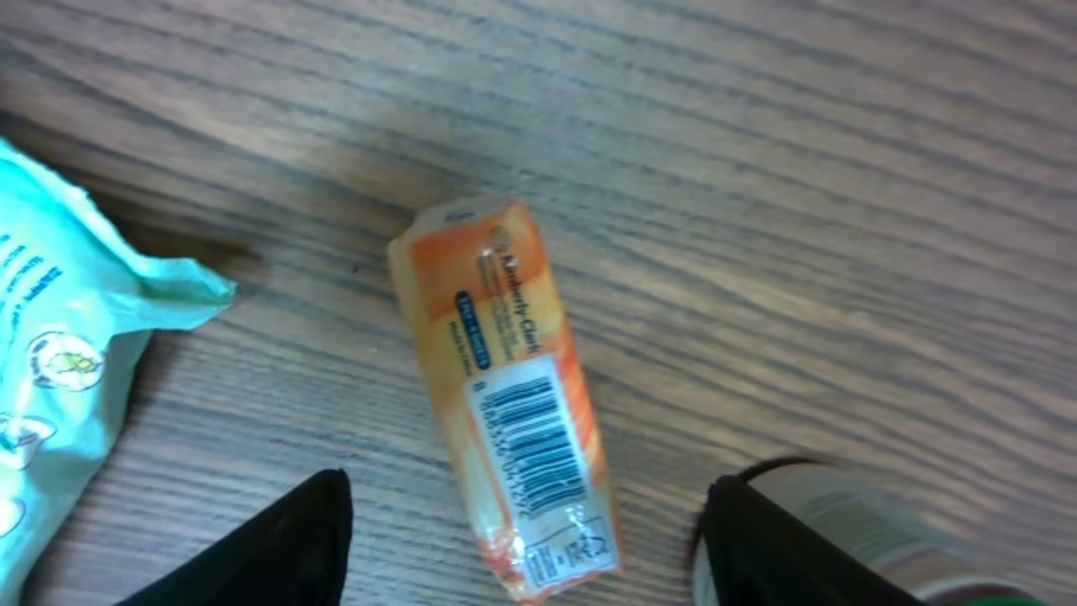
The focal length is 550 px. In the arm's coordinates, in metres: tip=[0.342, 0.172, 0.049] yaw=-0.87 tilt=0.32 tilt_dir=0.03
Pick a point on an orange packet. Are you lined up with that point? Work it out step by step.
Orange packet: pixel (473, 278)
Spot straight below the gripper: (531, 500)
Gap right in the picture ~ -0.009 m
Gap up in the picture ~ 0.039 m
Picture right, in the arm's axes = (cos(yaw), sin(yaw)) = (cos(-0.87), sin(-0.87)) = (0.645, -0.764)
Picture up, in the arm's axes = (-sin(yaw), cos(yaw)) = (0.764, 0.645)
Move = gap right * picture right + gap up * picture up = -0.009 * (0.645, -0.764) + 0.039 * (0.764, 0.645) = (0.024, 0.032) m
New position = tip + move = (0.342, 0.172) + (0.024, 0.032) = (0.366, 0.204) m
Length of the move = sqrt(0.024**2 + 0.032**2) = 0.040 m
Lined up (within 0.02 m)? 0.040 >= 0.02, so no
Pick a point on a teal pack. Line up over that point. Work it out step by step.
Teal pack: pixel (88, 293)
Spot straight below the gripper: (531, 500)
Gap right in the picture ~ -0.077 m
Gap up in the picture ~ 0.035 m
Picture right, in the arm's axes = (cos(yaw), sin(yaw)) = (cos(-0.87), sin(-0.87)) = (0.645, -0.764)
Picture up, in the arm's axes = (-sin(yaw), cos(yaw)) = (0.764, 0.645)
Move = gap right * picture right + gap up * picture up = -0.077 * (0.645, -0.764) + 0.035 * (0.764, 0.645) = (-0.023, 0.081) m
New position = tip + move = (0.342, 0.172) + (-0.023, 0.081) = (0.319, 0.253) m
Length of the move = sqrt((-0.023)**2 + 0.081**2) = 0.084 m
Lined up to begin with (within 0.02 m)? 0.084 >= 0.02, so no
